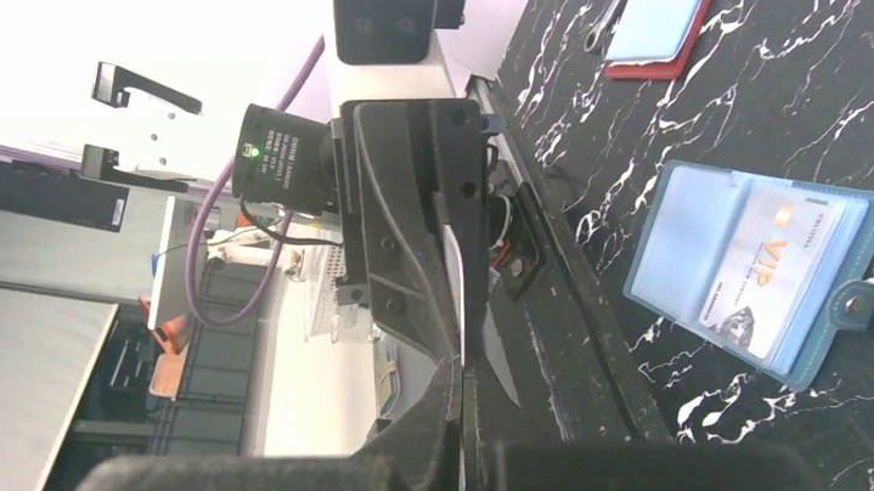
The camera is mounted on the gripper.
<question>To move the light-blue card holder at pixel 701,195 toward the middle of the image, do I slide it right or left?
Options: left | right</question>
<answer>left</answer>
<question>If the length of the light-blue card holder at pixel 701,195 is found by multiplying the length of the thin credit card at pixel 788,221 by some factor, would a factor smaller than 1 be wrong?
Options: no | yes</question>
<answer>yes</answer>
